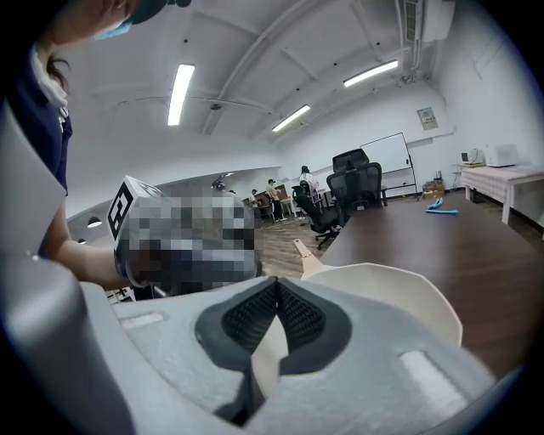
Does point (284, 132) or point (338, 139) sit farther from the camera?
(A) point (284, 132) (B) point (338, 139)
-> A
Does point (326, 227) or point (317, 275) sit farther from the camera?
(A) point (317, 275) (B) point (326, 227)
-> B
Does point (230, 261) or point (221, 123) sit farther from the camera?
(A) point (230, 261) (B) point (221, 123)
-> B
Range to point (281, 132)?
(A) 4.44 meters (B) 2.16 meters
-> A
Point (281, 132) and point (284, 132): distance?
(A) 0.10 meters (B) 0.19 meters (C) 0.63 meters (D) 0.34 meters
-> A
